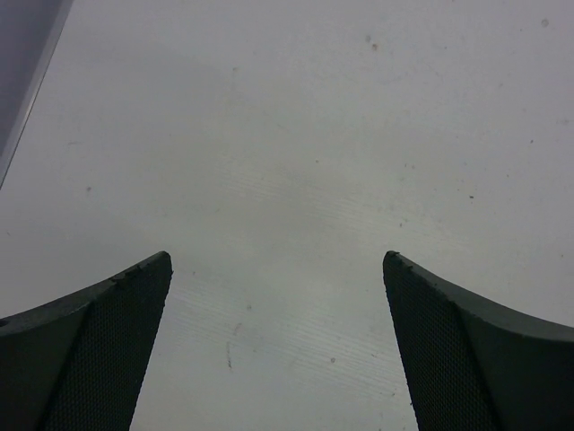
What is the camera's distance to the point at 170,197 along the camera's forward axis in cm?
33.7

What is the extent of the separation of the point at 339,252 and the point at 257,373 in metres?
0.14

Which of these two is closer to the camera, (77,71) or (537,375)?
(537,375)

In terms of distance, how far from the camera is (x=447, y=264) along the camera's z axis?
33.7cm

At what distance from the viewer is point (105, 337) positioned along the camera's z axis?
0.323ft

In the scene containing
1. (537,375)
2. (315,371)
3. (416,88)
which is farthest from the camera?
(416,88)

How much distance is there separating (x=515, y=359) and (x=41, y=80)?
1.444 ft

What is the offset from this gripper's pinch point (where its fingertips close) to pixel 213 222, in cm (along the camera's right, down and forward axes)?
(-6.8, -2.1, 18.8)

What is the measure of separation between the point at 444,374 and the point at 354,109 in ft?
0.98

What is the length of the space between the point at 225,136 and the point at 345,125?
0.391ft

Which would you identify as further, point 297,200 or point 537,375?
point 297,200

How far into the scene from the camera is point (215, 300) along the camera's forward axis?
0.33 m

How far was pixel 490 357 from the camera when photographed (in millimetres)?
70

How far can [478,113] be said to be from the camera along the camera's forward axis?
1.148 ft

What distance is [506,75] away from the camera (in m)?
0.35

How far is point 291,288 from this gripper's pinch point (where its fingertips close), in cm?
18.9

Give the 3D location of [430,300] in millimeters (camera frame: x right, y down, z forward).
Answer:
(39, 23, 99)

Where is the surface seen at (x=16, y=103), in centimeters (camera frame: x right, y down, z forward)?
(-28.0, -11.6, 35.1)

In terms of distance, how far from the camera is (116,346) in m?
0.10

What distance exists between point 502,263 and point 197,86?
0.35 m

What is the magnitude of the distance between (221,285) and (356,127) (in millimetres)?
203

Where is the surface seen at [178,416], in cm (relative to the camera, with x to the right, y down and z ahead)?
(-10.6, 18.3, 32.1)

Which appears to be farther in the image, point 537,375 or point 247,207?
point 247,207

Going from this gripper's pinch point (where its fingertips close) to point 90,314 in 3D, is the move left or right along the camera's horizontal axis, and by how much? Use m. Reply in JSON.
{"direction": "left", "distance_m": 0.045}

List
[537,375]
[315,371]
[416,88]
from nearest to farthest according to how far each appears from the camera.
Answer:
[537,375]
[315,371]
[416,88]

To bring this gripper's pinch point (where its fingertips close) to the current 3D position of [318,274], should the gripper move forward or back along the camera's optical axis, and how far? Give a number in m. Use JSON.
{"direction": "forward", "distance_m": 0.186}

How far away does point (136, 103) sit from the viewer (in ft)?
1.13
